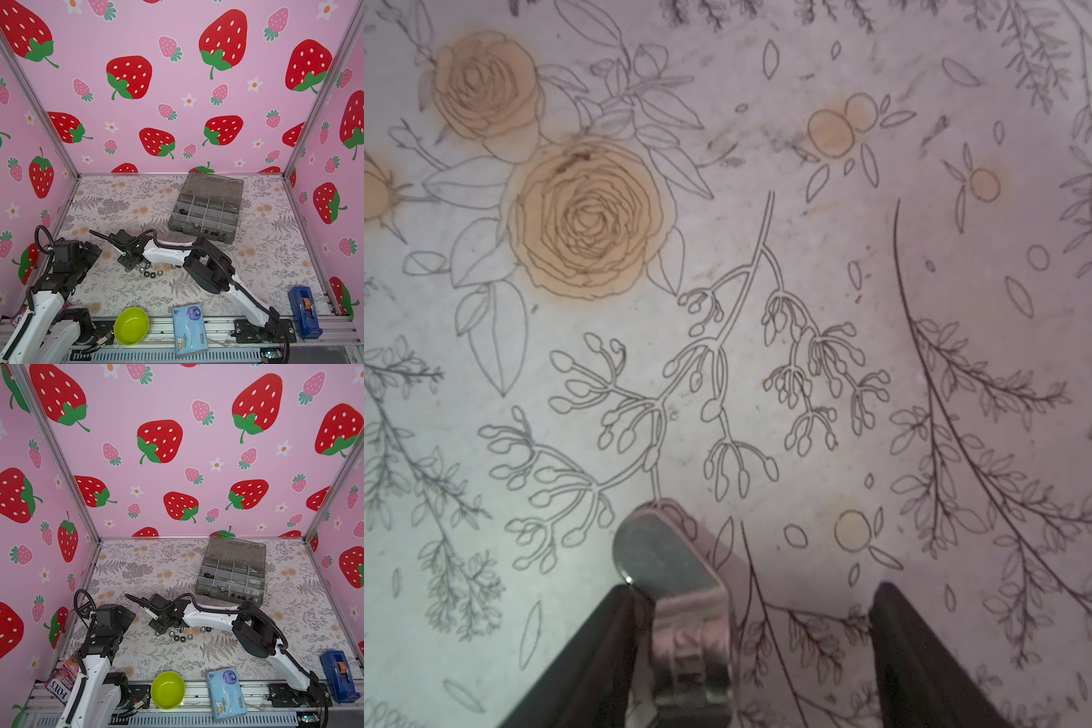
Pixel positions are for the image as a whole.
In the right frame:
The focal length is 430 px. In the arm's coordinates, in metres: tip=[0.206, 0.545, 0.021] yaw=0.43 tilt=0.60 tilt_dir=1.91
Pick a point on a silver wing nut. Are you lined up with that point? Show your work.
Silver wing nut: pixel (672, 590)
Going straight down, the gripper lands at: (748, 602)
Gap right in the picture ≈ -0.016 m
Gap up in the picture ≈ 0.005 m
Picture right, in the arm's axes = (cos(yaw), sin(yaw)) = (cos(0.43), sin(0.43)) = (0.909, 0.417)
Picture up, in the arm's axes = (-sin(yaw), cos(yaw)) = (-0.417, 0.909)
Move = gap right · picture right + gap up · picture up = -0.016 · (0.909, 0.417) + 0.005 · (-0.417, 0.909) = (-0.017, -0.002) m
Goal = tip + move = (0.206, 0.545) + (-0.017, -0.002) = (0.189, 0.543) m
Distance to move = √((-0.017)² + (-0.002)²) = 0.017 m
Lined up (within 0.02 m)? 0.017 < 0.02, so yes
